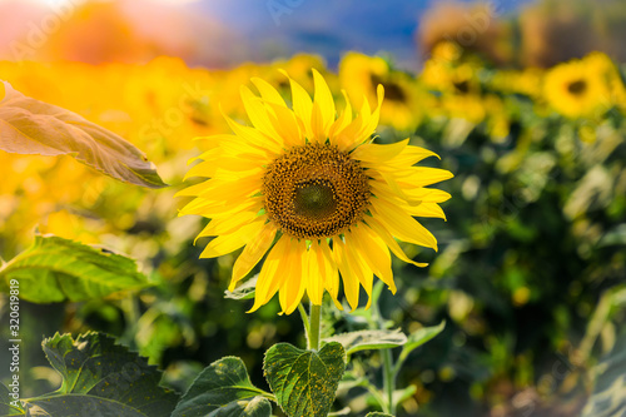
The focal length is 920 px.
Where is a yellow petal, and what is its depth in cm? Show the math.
Pixel: (346, 273)
Edges: (336, 239), (356, 307)
Apparent span = √((356 - 336)² + (307 - 239)²) = 71 px
Actual span ≈ 5.4 cm
Distance from the camera = focal length × actual span / apparent span = 920 × 5.4 / 71 = 70.0 cm
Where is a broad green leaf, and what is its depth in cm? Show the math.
Pixel: (368, 339)
Edges: (324, 341), (406, 338)
Apparent span = √((406 - 324)² + (341 - 338)²) = 82 px
Actual span ≈ 6.1 cm
Distance from the camera = focal length × actual span / apparent span = 920 × 6.1 / 82 = 68.4 cm
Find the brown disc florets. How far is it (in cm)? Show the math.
Pixel: (316, 192)
Edges: (263, 192), (368, 190)
Apparent span = √((368 - 263)² + (192 - 190)²) = 105 px
Actual span ≈ 8.3 cm
Distance from the camera = focal length × actual span / apparent span = 920 × 8.3 / 105 = 72.7 cm
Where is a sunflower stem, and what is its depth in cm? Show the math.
Pixel: (386, 363)
Edges: (378, 283), (393, 415)
Apparent span = √((393 - 378)² + (415 - 283)²) = 133 px
Actual span ≈ 11.7 cm
Distance from the camera = focal length × actual span / apparent span = 920 × 11.7 / 133 = 80.9 cm
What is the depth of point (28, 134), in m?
0.639
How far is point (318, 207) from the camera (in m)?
0.735
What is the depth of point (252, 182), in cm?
72.3
